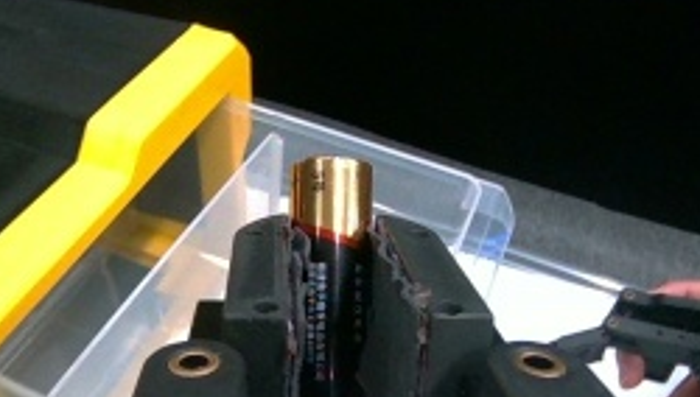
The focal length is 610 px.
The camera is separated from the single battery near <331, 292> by 9.5 centimeters.
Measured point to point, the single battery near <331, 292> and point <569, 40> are 126.8 centimeters apart.
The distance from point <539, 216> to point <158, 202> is 127.8 centimeters.
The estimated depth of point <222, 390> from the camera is 6.3 centimeters.
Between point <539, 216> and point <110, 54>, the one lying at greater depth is point <539, 216>.
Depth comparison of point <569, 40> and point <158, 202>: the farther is point <569, 40>.
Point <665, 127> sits 129.8 centimeters from the camera.
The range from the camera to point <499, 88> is 135.4 centimeters.
